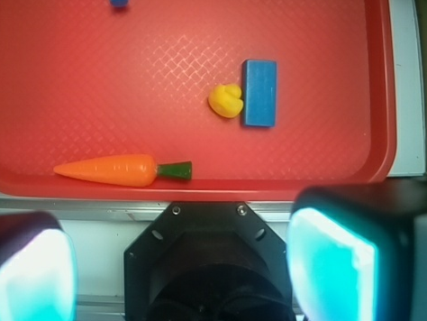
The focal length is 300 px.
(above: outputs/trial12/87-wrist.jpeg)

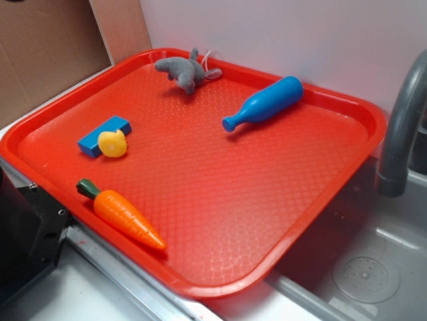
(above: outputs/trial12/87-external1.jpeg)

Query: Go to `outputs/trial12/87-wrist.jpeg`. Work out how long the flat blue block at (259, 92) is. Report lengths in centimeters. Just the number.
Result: 6.0
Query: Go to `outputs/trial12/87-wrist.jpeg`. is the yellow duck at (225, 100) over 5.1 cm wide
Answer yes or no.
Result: no
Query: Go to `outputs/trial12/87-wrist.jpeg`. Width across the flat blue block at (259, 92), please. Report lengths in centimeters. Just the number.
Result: 3.2
